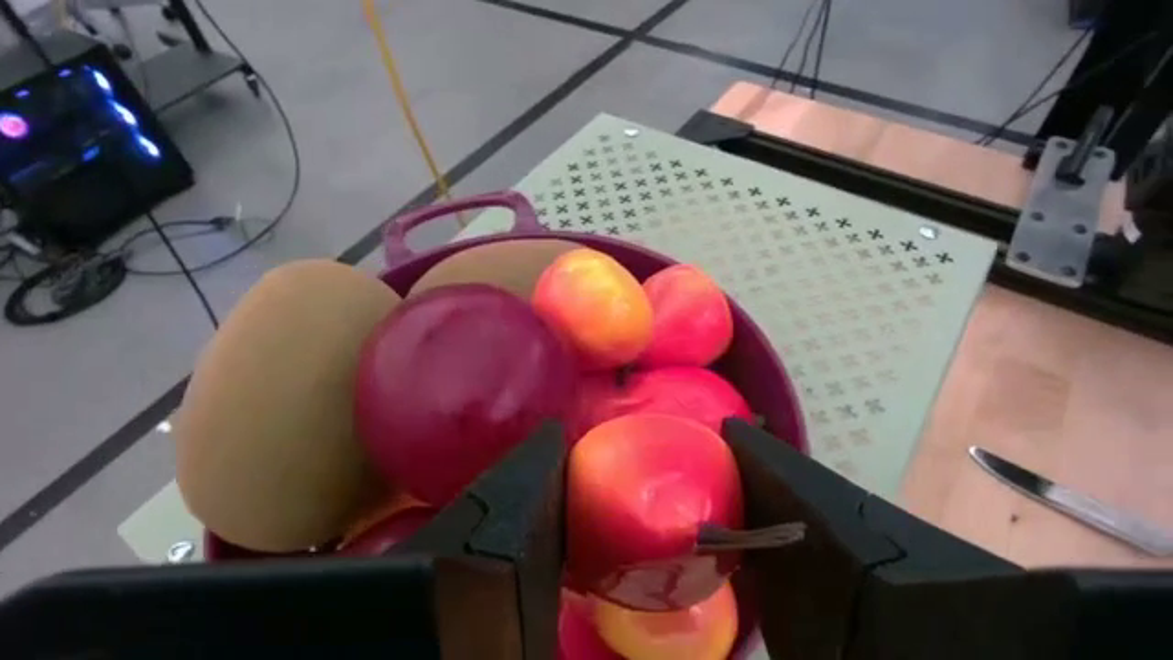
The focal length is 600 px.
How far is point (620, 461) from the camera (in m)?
0.09
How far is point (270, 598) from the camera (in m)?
0.04
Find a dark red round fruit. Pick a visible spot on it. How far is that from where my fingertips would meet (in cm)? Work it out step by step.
Where the fingertips would meet: pixel (646, 439), depth ≈ 11.0 cm
Dark red round fruit: pixel (460, 385), depth ≈ 10.8 cm
Ahead = object depth − fingertip depth = 10.8 − 11.0 = -0.2 cm
Right of the fingertips ≈ -3.4 cm
Down from the fingertips ≈ -1.0 cm
Distance = √(ahead² + right² + down²) = √((-0.2)² + (-3.4)² + (-1.0)²) = 3.5 cm
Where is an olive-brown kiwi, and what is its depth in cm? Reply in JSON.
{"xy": [275, 411], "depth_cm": 12.1}
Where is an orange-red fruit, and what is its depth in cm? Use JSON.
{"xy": [647, 505], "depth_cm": 8.3}
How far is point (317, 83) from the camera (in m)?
2.47
